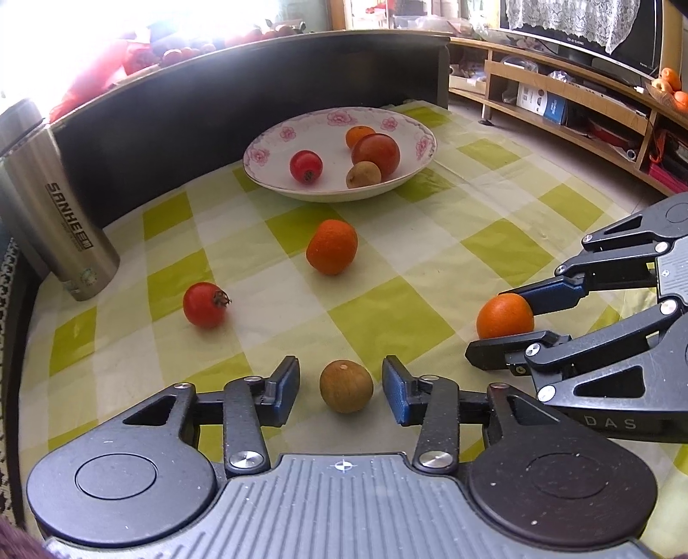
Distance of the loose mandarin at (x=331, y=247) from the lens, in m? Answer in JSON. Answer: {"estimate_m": 0.197}
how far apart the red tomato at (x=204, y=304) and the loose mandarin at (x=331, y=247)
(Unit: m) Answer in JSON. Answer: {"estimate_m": 0.085}
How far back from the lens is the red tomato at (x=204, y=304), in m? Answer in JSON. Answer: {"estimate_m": 0.178}
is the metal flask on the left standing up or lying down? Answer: the flask is standing upright.
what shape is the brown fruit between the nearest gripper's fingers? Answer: round, like a small ball
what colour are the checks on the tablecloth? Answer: yellow-green and white
